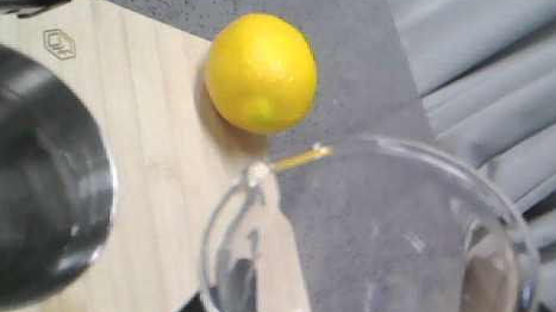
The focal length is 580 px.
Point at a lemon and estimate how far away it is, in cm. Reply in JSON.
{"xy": [260, 63], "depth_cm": 32.2}
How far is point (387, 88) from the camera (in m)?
0.630
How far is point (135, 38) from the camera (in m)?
0.330
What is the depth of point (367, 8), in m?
0.679
